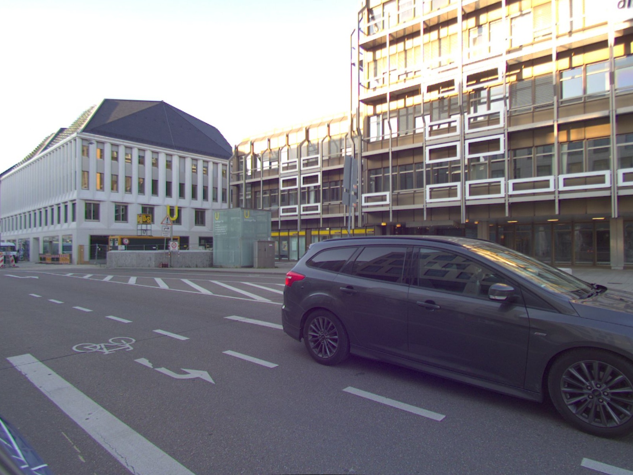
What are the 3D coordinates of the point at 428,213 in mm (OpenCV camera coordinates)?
(7622, -1603, 26690)

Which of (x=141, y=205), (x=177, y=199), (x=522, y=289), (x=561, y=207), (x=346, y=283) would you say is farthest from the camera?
(x=177, y=199)

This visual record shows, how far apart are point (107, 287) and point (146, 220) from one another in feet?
93.5

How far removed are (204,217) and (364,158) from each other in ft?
94.7

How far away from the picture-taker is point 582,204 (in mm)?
21309

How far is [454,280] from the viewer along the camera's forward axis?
446 cm

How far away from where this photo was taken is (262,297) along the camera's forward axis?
1049cm

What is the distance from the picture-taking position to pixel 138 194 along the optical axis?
149 ft

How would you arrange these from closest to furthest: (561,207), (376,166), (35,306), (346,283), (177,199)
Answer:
(346,283), (35,306), (561,207), (376,166), (177,199)

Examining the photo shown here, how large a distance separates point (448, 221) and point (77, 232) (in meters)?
36.1

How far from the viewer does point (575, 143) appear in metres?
22.3

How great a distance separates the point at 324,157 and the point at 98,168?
2526cm

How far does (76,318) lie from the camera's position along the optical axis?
7824 mm

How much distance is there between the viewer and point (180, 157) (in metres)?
49.0

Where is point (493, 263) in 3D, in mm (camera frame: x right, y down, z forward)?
(1564, 223, 3463)

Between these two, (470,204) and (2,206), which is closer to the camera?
(470,204)

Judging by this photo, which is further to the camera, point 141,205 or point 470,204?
point 141,205

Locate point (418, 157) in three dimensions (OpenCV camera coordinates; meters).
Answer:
(7.05, -5.37, 27.25)

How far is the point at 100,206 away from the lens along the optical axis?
42.3 meters

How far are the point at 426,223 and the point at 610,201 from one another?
1071 cm

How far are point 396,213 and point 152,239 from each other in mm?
24885

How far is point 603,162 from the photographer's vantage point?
2618 cm

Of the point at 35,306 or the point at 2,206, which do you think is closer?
the point at 35,306
